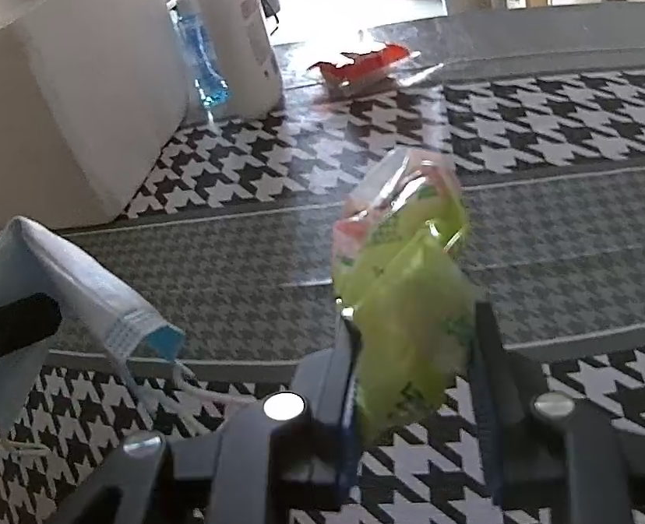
> Estimate how far from the lens the spot at x=159, y=423 is.
a. 20.2 cm
b. 37.0 cm
a
> distance camera the spot at x=465, y=154
a. 47.6 cm
b. 27.3 cm
c. 83.2 cm
b
> The spot at x=361, y=5 and the spot at x=523, y=147: which of them is farther from the lens?
a. the spot at x=361, y=5
b. the spot at x=523, y=147
a
> How far do you reckon the spot at x=465, y=154 is from the spot at x=159, y=423?
a. 32.8 cm
b. 22.5 cm
c. 15.4 cm
d. 47.9 cm
b
> Is the spot at x=487, y=164 in front of the spot at x=294, y=326, as seen from the camera?
a. Yes
b. No
b
> How far is the spot at x=487, y=164 located from the spot at x=523, y=147?
a. 2.8 cm
b. 10.0 cm
c. 5.3 cm
a
> Measure the spot at x=294, y=326 to the spot at x=589, y=198, straight line.
a. 16.3 cm
b. 59.3 cm
c. 113.3 cm
d. 31.1 cm
a
> the camera and the spot at x=589, y=198 less than 54 cm apart?
a. Yes
b. No
a
